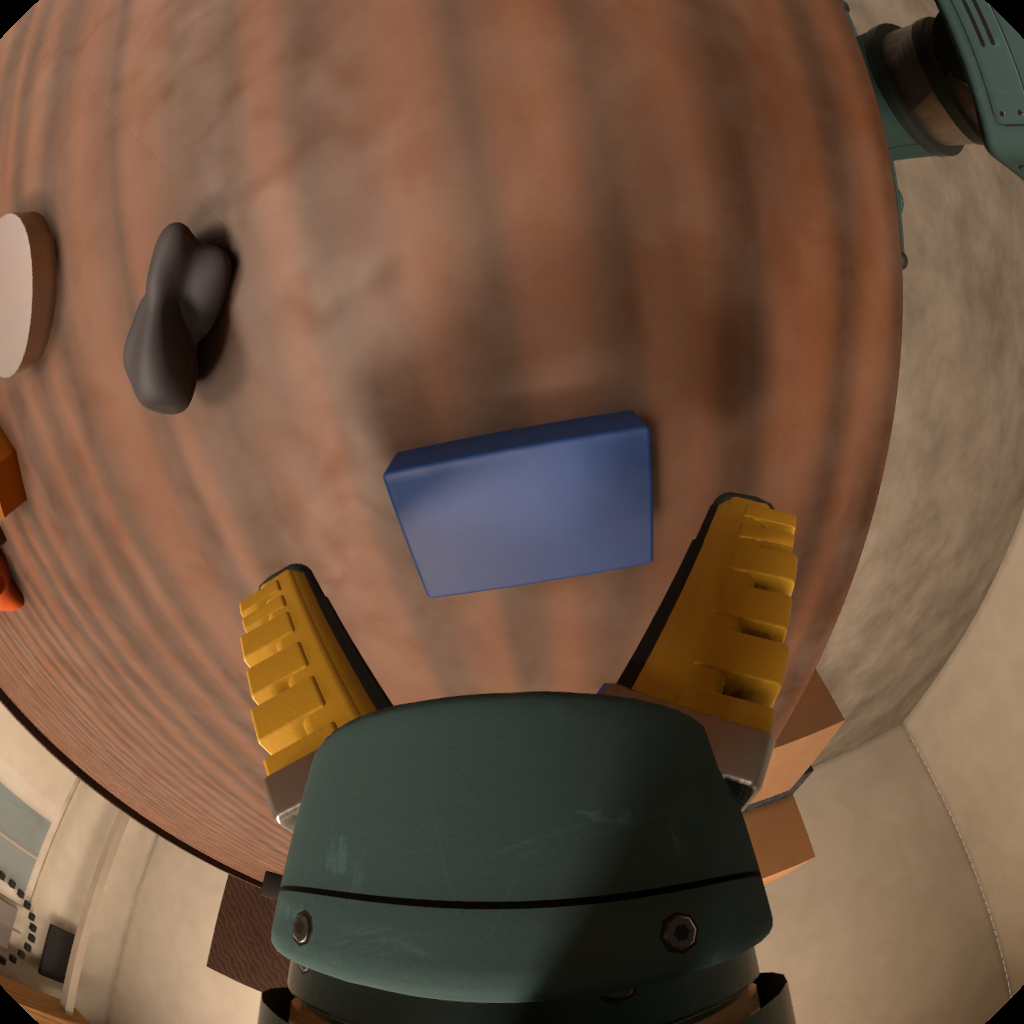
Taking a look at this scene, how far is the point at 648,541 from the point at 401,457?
9.5 cm

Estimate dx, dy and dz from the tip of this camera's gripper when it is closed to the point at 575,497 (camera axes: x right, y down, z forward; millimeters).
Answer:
(22, -23, 23)

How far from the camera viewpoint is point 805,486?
0.162m

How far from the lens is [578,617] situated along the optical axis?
0.645ft

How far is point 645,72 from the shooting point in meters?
0.081

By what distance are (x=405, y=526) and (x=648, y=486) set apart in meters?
0.085

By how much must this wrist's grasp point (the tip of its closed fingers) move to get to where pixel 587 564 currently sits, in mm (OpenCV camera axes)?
(28, 2, 37)

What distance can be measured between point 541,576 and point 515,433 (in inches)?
2.12

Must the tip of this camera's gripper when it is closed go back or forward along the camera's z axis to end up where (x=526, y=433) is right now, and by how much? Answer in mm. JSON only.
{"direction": "forward", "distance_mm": 24}

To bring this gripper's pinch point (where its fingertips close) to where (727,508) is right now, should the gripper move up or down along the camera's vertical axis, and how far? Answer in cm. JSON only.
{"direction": "up", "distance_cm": 1.9}

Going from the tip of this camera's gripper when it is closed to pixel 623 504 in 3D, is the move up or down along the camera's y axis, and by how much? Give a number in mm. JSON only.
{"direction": "up", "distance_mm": 21}

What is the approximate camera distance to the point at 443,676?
21.9 cm

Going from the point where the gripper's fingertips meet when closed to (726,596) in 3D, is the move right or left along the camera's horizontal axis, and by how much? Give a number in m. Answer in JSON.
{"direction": "right", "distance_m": 0.040}

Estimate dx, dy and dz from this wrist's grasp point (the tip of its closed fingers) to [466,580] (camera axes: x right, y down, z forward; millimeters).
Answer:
(-17, 8, 40)

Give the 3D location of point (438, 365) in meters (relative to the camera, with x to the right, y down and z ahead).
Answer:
(-0.025, -0.050, 0.137)

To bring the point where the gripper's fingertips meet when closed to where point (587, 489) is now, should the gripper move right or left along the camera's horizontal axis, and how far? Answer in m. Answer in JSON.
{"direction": "right", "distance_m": 0.025}

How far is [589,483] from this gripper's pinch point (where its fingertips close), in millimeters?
43

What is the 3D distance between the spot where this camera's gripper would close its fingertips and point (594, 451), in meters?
0.048

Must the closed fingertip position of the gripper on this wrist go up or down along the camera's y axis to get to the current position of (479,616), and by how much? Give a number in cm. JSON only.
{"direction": "down", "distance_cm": 3.2}

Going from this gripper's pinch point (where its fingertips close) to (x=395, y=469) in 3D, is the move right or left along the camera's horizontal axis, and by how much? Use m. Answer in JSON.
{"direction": "left", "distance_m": 0.039}
